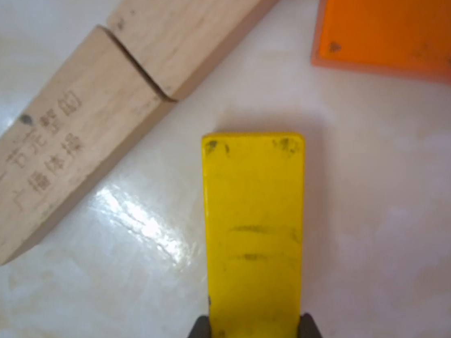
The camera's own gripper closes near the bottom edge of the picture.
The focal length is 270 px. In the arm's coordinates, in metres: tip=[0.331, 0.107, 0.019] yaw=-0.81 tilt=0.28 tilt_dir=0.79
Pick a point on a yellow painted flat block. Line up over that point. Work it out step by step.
Yellow painted flat block: pixel (253, 235)
Where the gripper would land: (248, 331)
Error right in the picture: about 0.001 m
Error up in the picture: about 0.036 m
Picture right, in the arm's axes = (cos(yaw), sin(yaw)) = (cos(-0.81), sin(-0.81)) = (0.689, -0.724)
Picture up, in the arm's axes = (-sin(yaw), cos(yaw)) = (0.724, 0.689)
Move = error right * picture right + error up * picture up = 0.001 * (0.689, -0.724) + 0.036 * (0.724, 0.689) = (0.027, 0.024) m
New position = tip + move = (0.331, 0.107) + (0.027, 0.024) = (0.358, 0.131) m
Distance to move = sqrt(0.027^2 + 0.024^2) = 0.036 m
Lined up already (within 0.02 m)? 0.036 >= 0.02, so no
